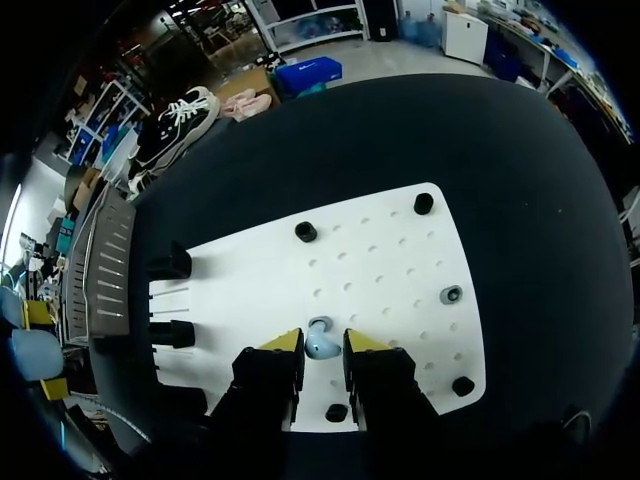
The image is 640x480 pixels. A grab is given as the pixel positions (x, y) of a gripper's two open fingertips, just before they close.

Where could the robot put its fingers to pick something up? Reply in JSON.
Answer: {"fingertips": [[188, 355], [196, 312]]}

